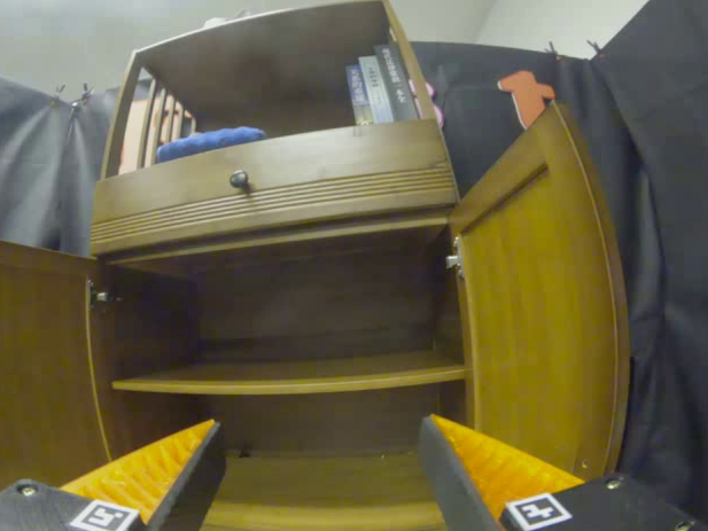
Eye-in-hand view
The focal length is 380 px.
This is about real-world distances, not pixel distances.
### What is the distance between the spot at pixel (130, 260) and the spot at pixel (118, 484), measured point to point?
0.523 metres

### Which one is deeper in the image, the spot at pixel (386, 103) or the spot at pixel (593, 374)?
The spot at pixel (386, 103)

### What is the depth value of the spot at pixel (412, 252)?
0.812 metres

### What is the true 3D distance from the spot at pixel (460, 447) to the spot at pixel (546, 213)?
0.190 metres

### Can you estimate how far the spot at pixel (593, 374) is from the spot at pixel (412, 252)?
0.639 metres

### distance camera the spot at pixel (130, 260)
0.506 metres

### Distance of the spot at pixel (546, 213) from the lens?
0.233 metres

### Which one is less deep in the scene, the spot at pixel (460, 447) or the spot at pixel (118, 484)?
The spot at pixel (118, 484)

